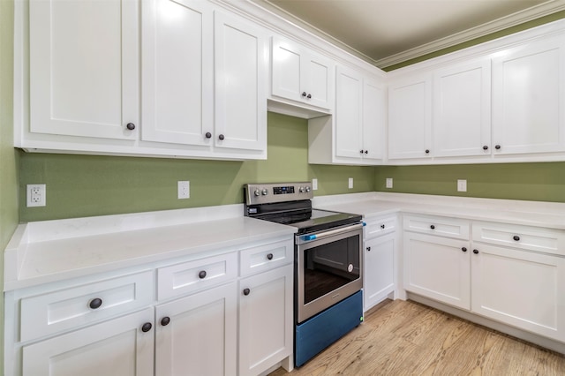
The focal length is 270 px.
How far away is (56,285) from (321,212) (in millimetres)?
1821

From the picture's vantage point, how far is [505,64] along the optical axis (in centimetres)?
226

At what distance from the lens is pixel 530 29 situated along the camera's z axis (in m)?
2.14

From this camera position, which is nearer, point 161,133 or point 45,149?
point 45,149

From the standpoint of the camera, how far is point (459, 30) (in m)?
2.70

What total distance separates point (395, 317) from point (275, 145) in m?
1.86

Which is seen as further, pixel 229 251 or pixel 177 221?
pixel 177 221

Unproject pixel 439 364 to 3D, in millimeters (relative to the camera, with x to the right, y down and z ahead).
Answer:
(1052, 1182, 1826)

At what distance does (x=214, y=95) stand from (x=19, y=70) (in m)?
0.86

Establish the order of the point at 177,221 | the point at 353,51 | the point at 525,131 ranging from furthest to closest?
the point at 353,51
the point at 525,131
the point at 177,221

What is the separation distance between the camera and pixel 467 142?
2.47 m

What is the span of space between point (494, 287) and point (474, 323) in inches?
16.4

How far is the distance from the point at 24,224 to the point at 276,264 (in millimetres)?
1280

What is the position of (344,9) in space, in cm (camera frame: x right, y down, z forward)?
(54, -155, 236)

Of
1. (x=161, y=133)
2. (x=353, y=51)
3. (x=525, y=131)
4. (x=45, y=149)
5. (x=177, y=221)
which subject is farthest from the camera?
(x=353, y=51)

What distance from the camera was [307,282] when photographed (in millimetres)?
1778

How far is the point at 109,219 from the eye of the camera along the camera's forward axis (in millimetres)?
1544

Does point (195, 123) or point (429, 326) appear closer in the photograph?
point (195, 123)

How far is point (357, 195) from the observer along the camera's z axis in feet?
10.7

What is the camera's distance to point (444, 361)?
185 centimetres

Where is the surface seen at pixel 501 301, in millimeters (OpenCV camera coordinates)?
(1694, 876, 2102)

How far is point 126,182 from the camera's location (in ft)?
5.32

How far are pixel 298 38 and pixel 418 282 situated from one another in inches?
94.7
